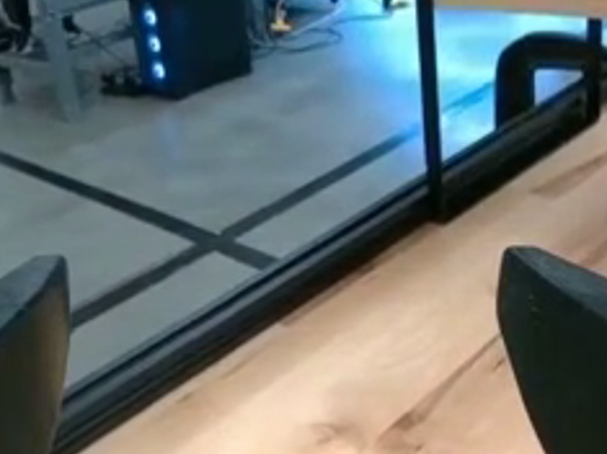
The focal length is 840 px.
<question>Need the farther of the point at <556, 359> and the point at <393, 34> from the camera.</question>
<answer>the point at <393, 34></answer>
<question>What is the Euclidean distance between the point at <104, 132> and the point at <176, 282>?</question>
<answer>around 4.1 ft</answer>
<question>I'd like the distance from the camera to the point at <257, 14>.</question>
<answer>around 11.9 ft</answer>
<question>Can you tell how far the point at <47, 251> is from the camera?</question>
<answer>around 7.5 ft</answer>
<question>Checking: how far is the point at <102, 246> from my camera right now?</question>
<answer>around 7.5 ft</answer>
